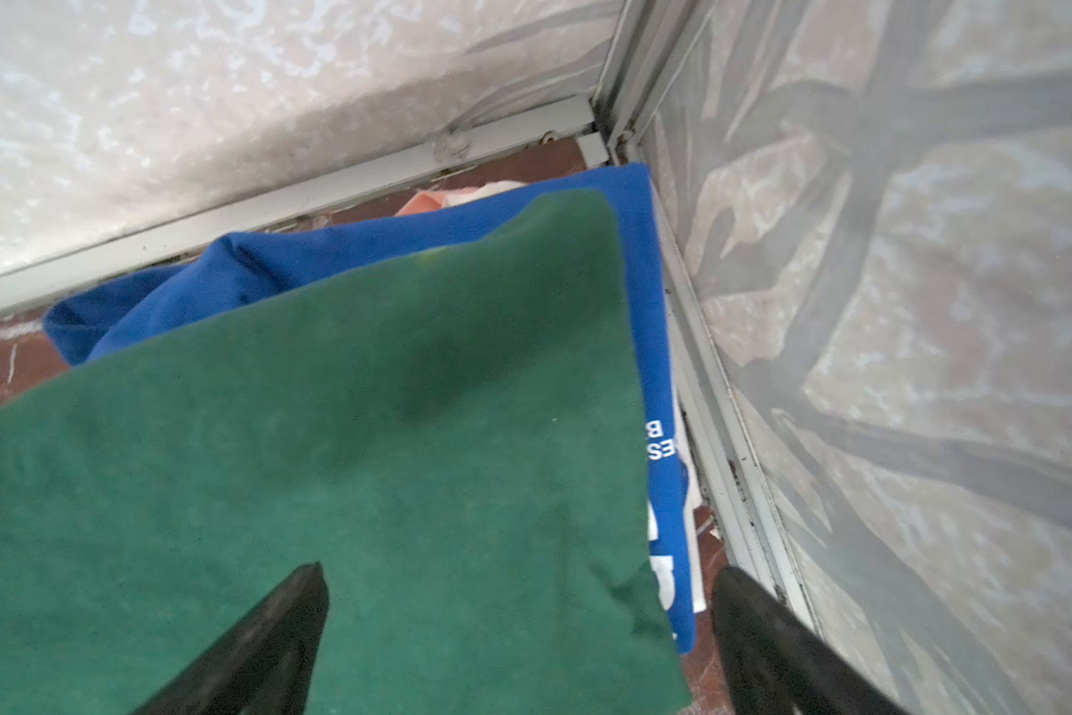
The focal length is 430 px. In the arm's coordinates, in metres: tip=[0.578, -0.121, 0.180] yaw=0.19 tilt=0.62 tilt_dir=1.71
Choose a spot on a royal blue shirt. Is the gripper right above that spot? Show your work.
Royal blue shirt: pixel (640, 238)
Going straight down, the gripper lands at: (503, 524)
Error right in the picture ~ 0.063 m
Error up in the picture ~ 0.108 m
Picture right, in the arm's axes = (cos(yaw), sin(yaw)) = (cos(0.19), sin(0.19)) = (0.982, 0.189)
Picture up, in the arm's axes = (-sin(yaw), cos(yaw)) = (-0.189, 0.982)
Move = error right * picture right + error up * picture up = 0.063 * (0.982, 0.189) + 0.108 * (-0.189, 0.982) = (0.041, 0.118) m
Goal = tip + move = (0.578, -0.121) + (0.041, 0.118) = (0.619, -0.003) m
Distance to move = sqrt(0.041**2 + 0.118**2) = 0.125 m
Lined up (within 0.02 m)? 0.125 >= 0.02, so no
